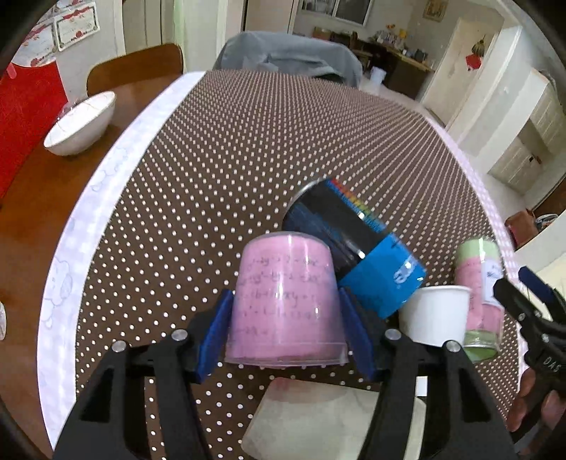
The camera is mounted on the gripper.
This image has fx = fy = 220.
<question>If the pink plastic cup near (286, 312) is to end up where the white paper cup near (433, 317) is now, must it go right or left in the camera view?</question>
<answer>right</answer>
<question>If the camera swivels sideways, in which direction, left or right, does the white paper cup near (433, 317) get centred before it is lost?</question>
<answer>right</answer>
